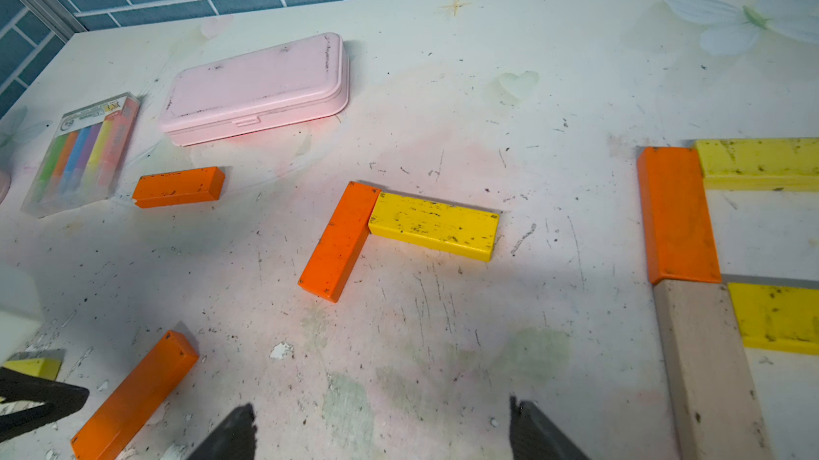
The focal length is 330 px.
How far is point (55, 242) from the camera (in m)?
0.350
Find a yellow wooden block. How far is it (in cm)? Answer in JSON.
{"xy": [742, 164], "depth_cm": 20.5}
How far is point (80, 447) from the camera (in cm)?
22.0
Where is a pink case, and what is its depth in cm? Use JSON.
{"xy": [283, 85], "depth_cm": 32.1}
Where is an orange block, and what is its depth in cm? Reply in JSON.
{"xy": [156, 376], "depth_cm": 23.2}
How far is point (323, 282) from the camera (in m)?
0.236
